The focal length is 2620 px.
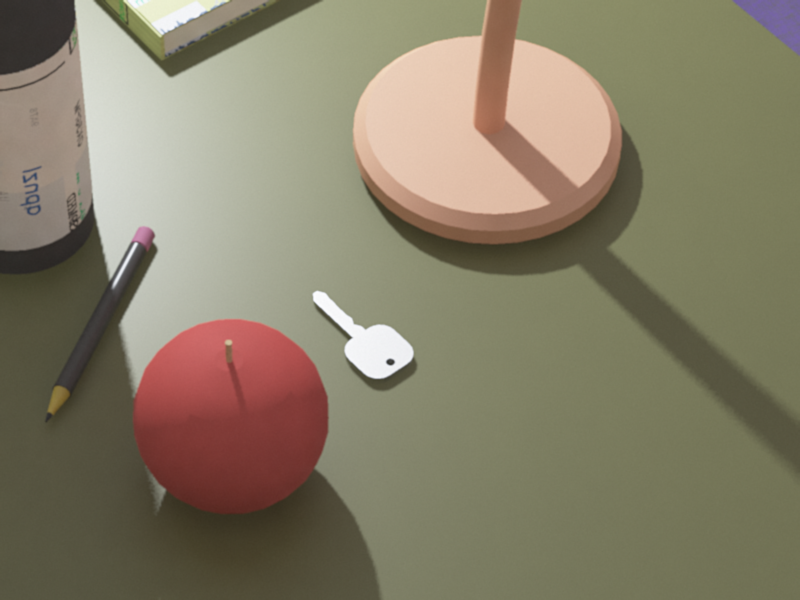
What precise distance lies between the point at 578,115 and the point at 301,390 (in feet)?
0.714

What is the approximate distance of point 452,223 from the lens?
1.078 meters

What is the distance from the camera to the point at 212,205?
109.9 cm

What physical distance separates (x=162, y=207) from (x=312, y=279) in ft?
0.243

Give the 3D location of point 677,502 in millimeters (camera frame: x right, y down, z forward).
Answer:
(107, 78, 1007)

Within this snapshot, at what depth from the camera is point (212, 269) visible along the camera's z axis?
1.077 metres

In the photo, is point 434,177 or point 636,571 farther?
point 434,177

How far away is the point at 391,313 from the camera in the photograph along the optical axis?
1064mm

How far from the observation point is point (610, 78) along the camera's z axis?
3.785 feet

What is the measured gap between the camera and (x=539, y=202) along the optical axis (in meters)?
1.081

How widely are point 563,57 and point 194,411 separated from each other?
277 mm

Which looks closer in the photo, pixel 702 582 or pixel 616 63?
pixel 702 582

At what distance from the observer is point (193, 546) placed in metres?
0.988

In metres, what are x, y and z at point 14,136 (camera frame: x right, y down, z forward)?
(-0.149, -0.063, 1.010)

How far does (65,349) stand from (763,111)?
0.324 meters

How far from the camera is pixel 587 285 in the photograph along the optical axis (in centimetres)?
107.7

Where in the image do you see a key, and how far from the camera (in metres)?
(369, 345), 1.049 metres

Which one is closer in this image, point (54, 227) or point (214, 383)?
point (214, 383)
